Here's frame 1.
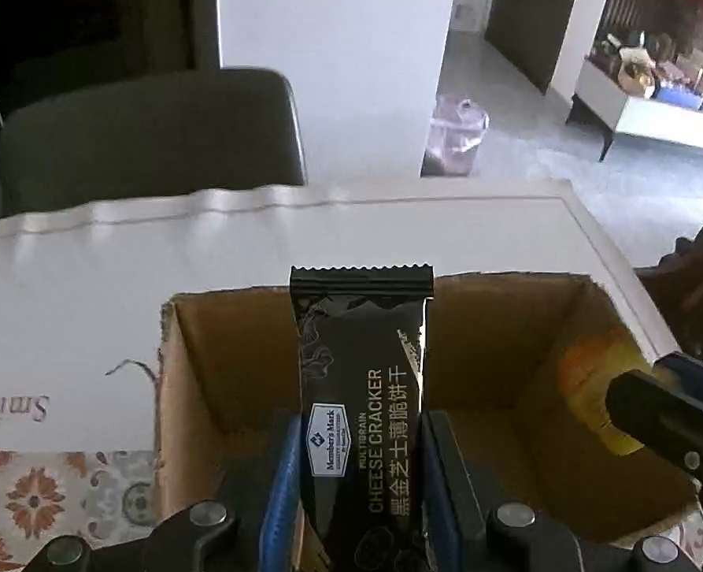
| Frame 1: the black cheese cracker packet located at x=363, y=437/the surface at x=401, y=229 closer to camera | the black cheese cracker packet located at x=363, y=437 |
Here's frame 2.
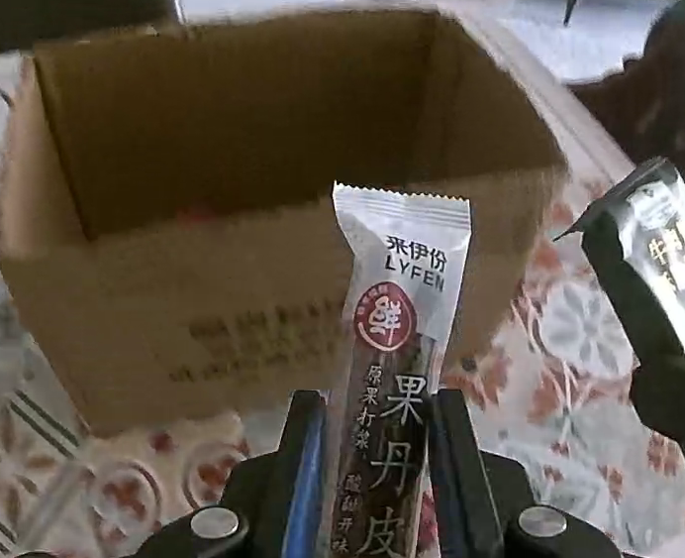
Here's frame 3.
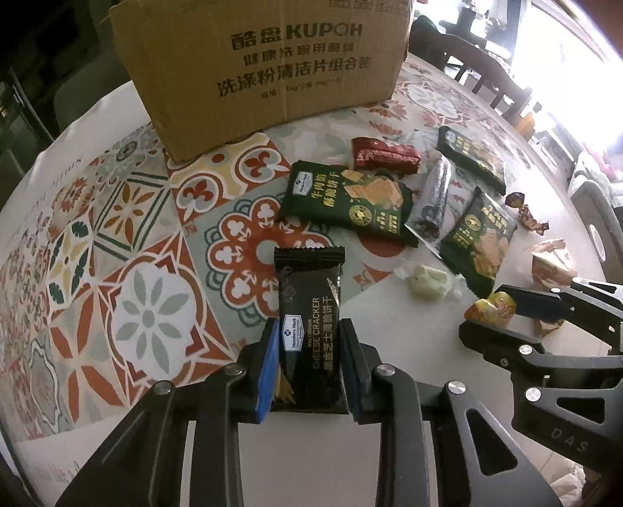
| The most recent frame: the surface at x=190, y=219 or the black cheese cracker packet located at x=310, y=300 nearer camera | the black cheese cracker packet located at x=310, y=300 |
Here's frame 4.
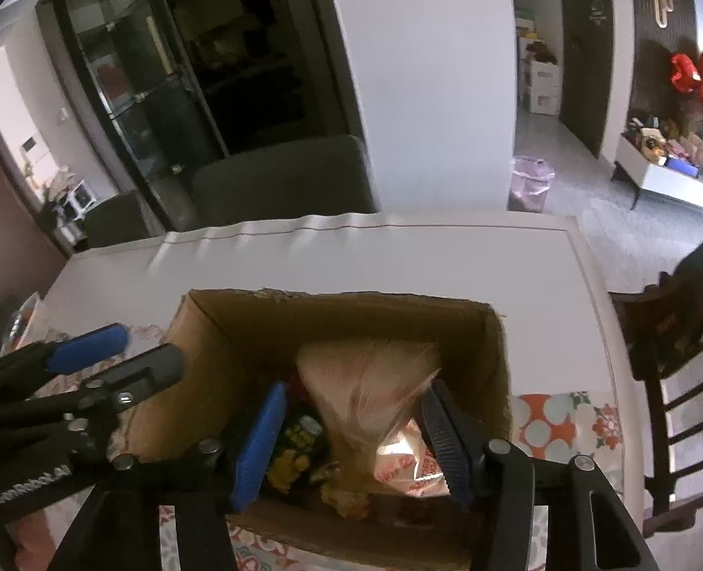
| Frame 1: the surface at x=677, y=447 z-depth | 3.8 in |
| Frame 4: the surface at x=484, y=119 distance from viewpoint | 38.3 in |
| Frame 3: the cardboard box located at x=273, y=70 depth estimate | 5.1 in |
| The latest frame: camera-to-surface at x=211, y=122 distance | 48.7 in |
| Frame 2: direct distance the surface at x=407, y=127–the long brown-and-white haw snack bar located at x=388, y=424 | 11.7 in |
